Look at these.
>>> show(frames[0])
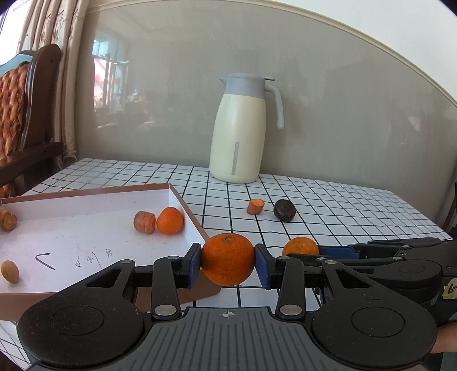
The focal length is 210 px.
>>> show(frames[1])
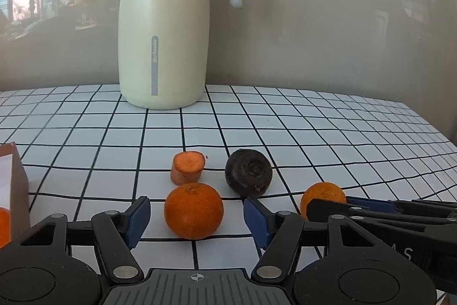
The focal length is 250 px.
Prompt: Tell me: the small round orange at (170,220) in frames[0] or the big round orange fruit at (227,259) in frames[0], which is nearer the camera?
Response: the big round orange fruit

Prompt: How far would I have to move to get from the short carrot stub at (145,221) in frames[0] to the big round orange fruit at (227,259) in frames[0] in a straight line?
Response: ~18.8 cm

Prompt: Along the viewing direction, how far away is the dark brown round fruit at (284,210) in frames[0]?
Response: ~37.1 cm

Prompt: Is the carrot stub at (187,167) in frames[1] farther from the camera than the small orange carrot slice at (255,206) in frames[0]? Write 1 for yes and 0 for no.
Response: 0

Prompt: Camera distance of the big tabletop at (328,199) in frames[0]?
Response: ~50.7 cm

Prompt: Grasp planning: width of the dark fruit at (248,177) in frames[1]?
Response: ~4.3 cm

